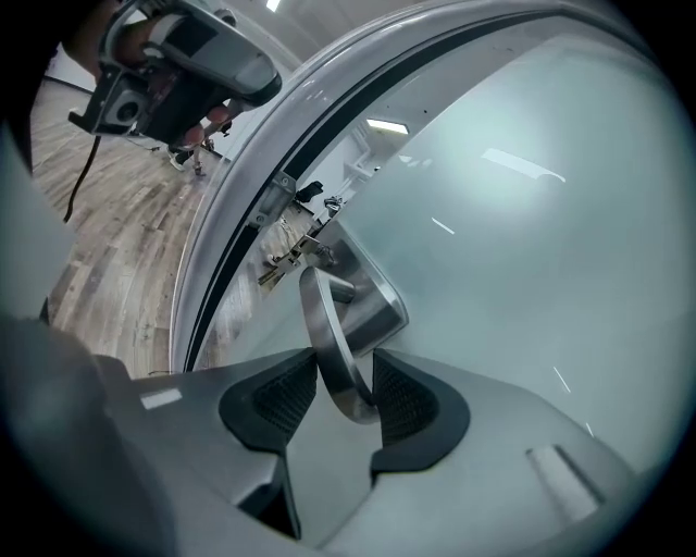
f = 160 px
- depth to point (243, 316) (feet): 3.5
- depth order point (222, 322) vs point (389, 126) - farther: point (389, 126)
- spatial distance point (389, 126) to point (358, 162) (feet): 5.9
- point (238, 314)-to-point (358, 162) depth gap (feet): 10.1
- Euclidean point (238, 314)–point (222, 322) (feet): 0.5
- more remote of point (257, 287) and point (308, 207): point (308, 207)
